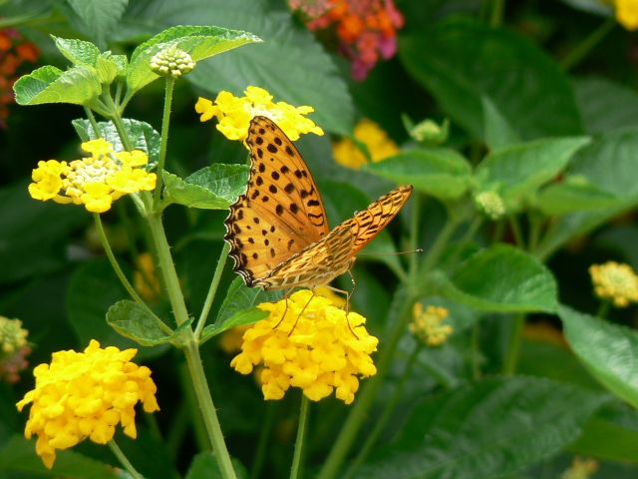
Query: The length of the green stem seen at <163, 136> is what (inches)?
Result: 1.1
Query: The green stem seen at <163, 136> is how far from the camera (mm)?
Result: 320
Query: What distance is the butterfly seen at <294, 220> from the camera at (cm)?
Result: 34.4
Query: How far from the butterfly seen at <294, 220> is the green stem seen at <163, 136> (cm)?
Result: 4.0
